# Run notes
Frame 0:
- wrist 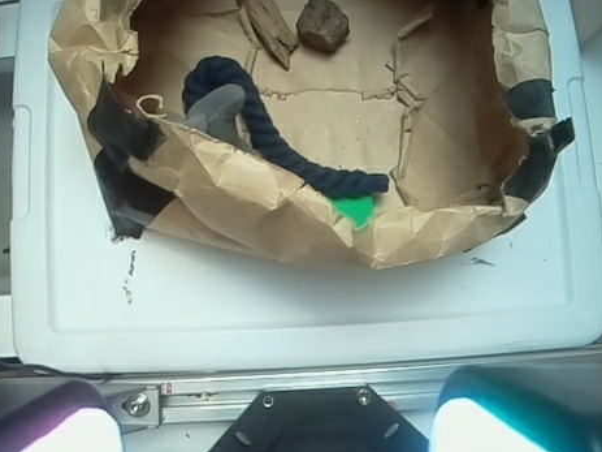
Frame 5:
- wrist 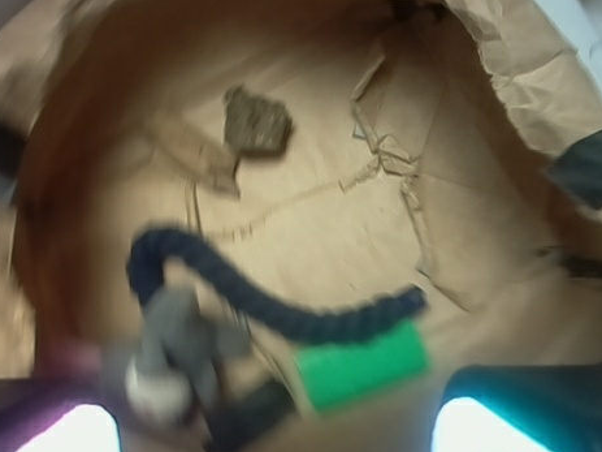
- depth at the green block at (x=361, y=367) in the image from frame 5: 205 mm.
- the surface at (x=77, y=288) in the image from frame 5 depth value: 232 mm.
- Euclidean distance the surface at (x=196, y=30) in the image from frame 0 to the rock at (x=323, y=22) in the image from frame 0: 91 mm.
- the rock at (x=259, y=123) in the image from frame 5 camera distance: 224 mm.
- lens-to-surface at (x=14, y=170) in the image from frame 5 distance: 158 mm.
